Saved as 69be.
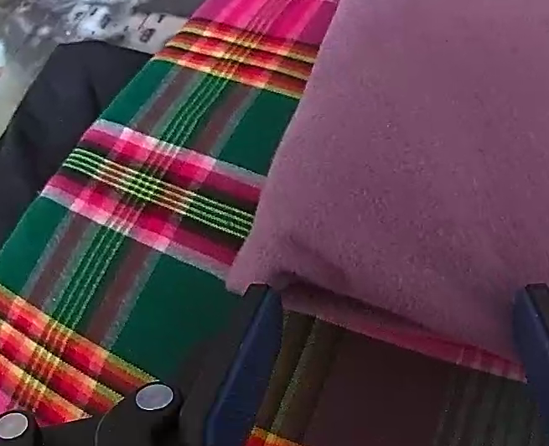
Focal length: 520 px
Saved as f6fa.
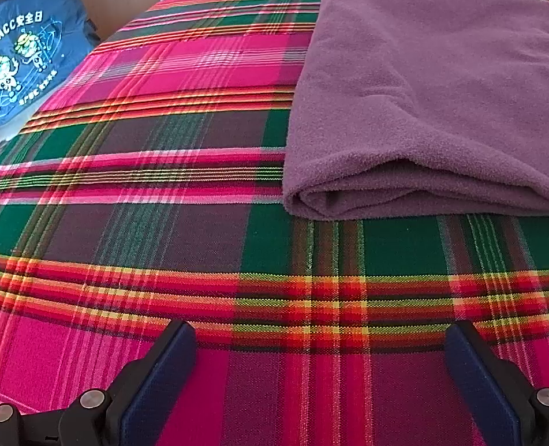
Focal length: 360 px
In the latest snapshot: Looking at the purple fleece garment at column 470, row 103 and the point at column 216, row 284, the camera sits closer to the point at column 216, row 284.
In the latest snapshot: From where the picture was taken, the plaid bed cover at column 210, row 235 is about 6.1 inches away.
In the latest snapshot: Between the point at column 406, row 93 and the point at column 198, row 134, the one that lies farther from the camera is the point at column 198, row 134.
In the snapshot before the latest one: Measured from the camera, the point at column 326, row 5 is 8.8 inches away.
